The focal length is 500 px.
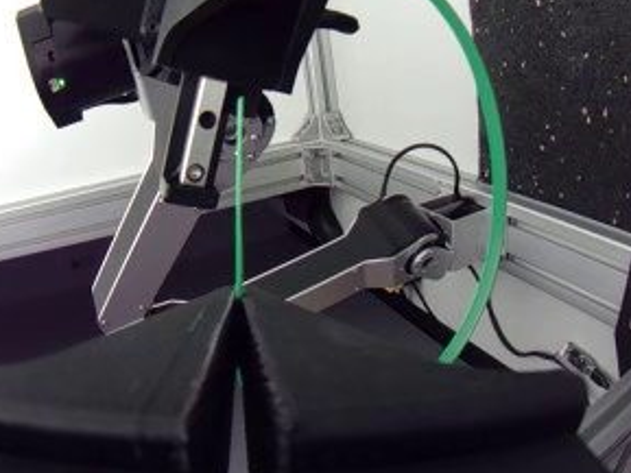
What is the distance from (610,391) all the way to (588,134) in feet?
0.770

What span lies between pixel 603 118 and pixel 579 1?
0.101 meters

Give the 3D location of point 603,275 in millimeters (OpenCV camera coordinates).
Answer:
(258, 43, 389)

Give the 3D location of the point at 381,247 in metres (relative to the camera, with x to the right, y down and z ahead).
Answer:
(0.061, 0.011, 0.457)

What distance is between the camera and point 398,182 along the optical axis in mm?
654

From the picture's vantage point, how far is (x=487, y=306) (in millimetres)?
598

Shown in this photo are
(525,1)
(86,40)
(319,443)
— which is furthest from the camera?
(525,1)

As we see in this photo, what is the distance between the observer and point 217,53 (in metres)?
0.150

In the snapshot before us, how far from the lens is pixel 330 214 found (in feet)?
3.091

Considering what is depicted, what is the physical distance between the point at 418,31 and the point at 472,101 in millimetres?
122

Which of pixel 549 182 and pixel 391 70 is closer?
pixel 549 182

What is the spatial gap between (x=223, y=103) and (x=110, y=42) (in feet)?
0.287

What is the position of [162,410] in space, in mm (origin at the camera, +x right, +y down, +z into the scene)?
(-13, 17, 42)

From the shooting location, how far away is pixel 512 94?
0.456 meters

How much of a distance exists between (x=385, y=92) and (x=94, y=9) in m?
0.560

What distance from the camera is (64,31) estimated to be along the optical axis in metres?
0.197

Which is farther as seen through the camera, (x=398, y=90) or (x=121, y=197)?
(x=121, y=197)

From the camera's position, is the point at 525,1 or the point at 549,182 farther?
the point at 549,182

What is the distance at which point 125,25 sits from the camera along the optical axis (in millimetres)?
169

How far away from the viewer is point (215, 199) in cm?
18.1

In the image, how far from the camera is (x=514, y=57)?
17.19 inches

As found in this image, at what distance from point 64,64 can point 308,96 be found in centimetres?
65.4

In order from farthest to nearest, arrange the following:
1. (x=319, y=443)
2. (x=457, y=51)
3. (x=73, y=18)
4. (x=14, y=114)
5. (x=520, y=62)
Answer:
1. (x=14, y=114)
2. (x=457, y=51)
3. (x=520, y=62)
4. (x=73, y=18)
5. (x=319, y=443)
